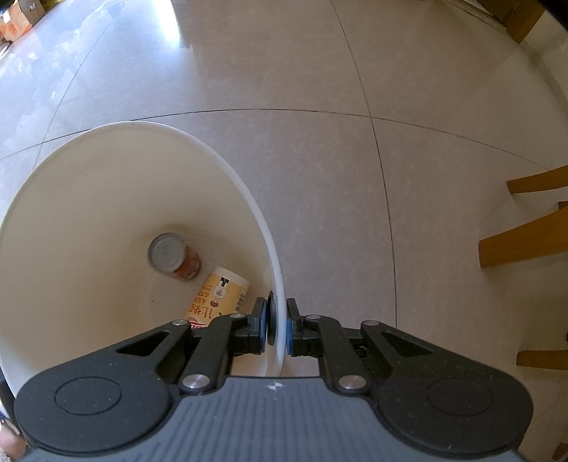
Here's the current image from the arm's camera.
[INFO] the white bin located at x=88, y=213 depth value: 17 cm
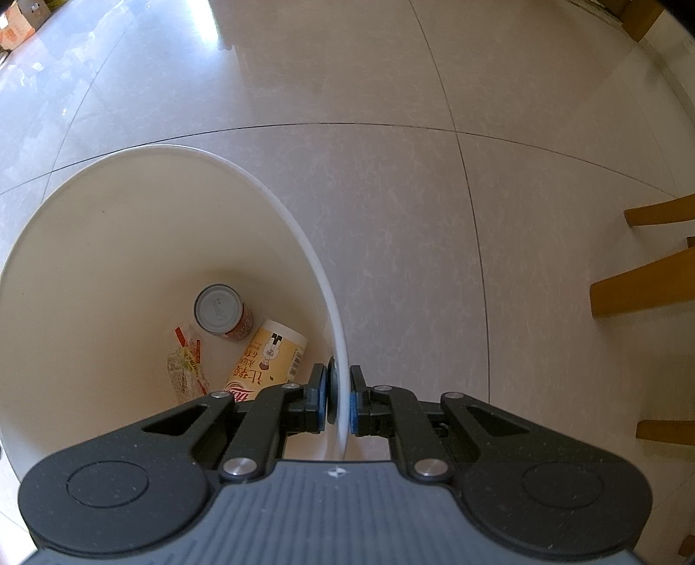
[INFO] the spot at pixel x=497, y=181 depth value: 43 cm
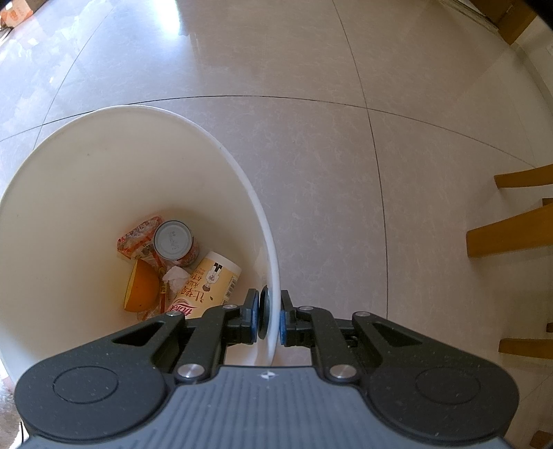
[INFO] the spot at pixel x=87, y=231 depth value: 19 cm
